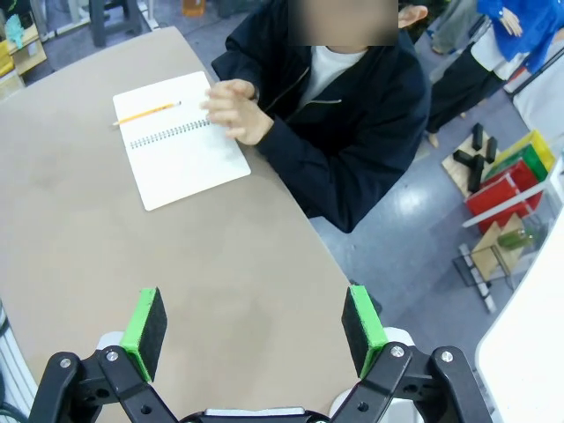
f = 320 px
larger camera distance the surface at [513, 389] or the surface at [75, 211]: The surface at [513, 389]
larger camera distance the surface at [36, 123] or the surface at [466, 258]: The surface at [466, 258]
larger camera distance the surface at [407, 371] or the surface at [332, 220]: The surface at [332, 220]
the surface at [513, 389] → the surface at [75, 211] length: 1.098 metres
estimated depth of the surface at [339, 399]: 0.496 metres
